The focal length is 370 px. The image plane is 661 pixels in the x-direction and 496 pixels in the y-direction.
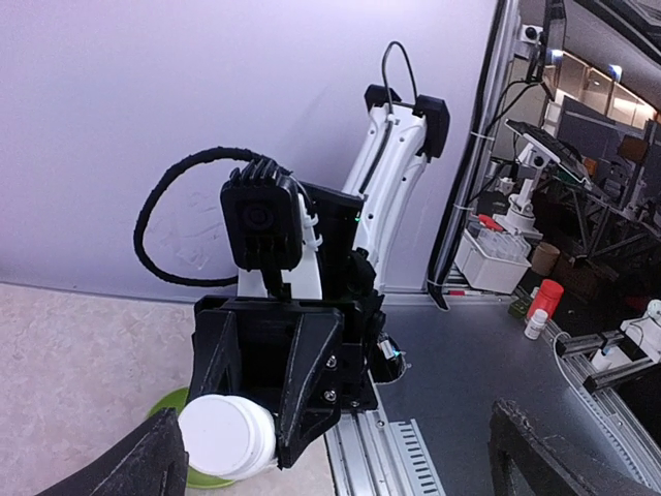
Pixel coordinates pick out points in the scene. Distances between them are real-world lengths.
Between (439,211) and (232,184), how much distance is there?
605 mm

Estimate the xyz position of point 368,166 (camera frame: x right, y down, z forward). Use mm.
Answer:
(38, -84, 371)

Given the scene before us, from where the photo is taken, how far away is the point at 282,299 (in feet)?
0.69

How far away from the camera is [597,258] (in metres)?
2.74

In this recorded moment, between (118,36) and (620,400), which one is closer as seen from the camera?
(118,36)

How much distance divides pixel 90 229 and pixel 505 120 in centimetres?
81.0

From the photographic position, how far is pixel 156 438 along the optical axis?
7.8 centimetres

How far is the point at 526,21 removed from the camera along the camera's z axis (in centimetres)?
51.7

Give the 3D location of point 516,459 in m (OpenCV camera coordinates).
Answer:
(0.049, 0.055, 0.076)

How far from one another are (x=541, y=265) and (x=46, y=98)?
3309 millimetres

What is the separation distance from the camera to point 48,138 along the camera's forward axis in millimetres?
498

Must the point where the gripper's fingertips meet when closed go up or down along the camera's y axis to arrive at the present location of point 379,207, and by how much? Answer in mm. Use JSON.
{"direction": "up", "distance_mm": 91}

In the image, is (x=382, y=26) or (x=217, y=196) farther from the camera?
(x=217, y=196)

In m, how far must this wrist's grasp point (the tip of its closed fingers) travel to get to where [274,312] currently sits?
0.10

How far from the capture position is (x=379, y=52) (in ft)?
1.78

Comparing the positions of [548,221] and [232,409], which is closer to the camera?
[232,409]

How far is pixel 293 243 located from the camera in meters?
0.18

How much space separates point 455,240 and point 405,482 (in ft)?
1.57

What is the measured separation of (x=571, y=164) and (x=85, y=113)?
33.12 inches

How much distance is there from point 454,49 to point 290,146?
1.120 feet

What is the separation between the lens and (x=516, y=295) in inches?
32.89

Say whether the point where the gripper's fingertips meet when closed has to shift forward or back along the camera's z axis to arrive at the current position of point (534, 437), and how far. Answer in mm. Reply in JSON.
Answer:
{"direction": "back", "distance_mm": 25}

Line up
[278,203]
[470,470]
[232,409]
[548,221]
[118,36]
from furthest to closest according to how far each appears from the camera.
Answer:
[548,221]
[118,36]
[470,470]
[278,203]
[232,409]

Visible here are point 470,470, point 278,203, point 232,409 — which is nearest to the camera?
point 232,409

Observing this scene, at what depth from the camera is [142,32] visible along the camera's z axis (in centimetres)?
45.7

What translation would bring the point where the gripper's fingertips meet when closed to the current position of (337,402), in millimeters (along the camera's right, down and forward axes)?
(2, 32, 91)

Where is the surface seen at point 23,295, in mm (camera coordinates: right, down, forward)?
(-577, 87, 508)
